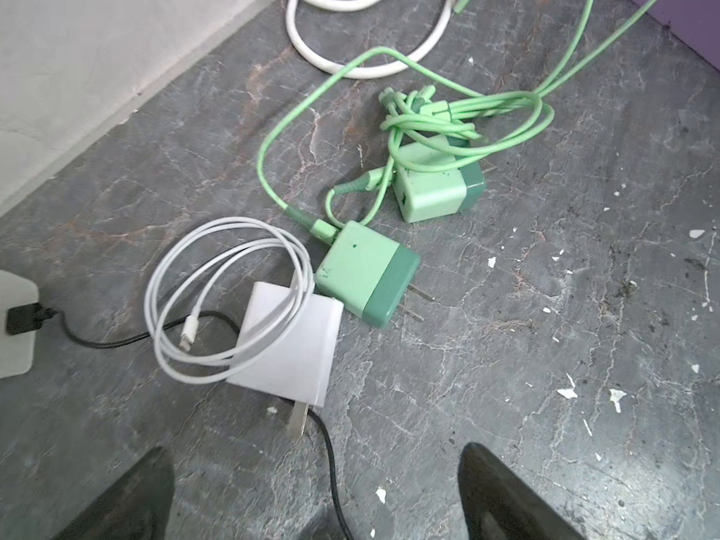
Q: How much reach is still needed along the approach axis to get level with the purple power strip, in centimeters? Round it. Number only.
A: 21
Q: What is the fingertip distance to the plug at <365, 273>, in centimeters? Round it. Number only.
A: 10
Q: Is the purple power strip leftwards compared to the claw?
A: no
